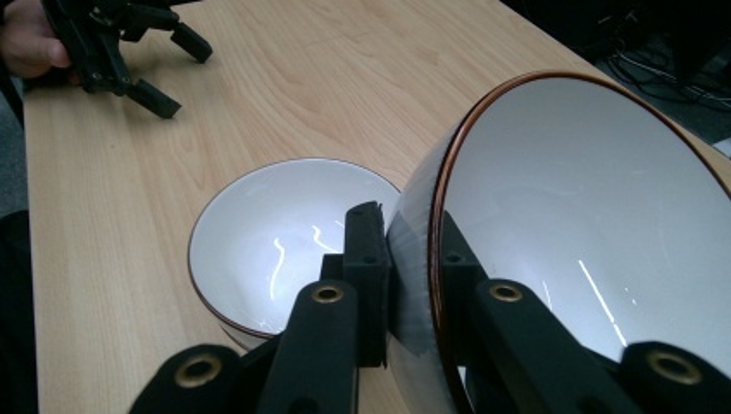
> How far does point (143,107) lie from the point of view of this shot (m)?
0.369 m
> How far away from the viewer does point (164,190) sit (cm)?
31.3 cm
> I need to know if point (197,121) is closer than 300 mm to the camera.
no
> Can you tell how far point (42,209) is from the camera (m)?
0.294 m
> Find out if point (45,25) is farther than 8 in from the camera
yes
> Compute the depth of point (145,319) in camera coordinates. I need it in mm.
249 mm
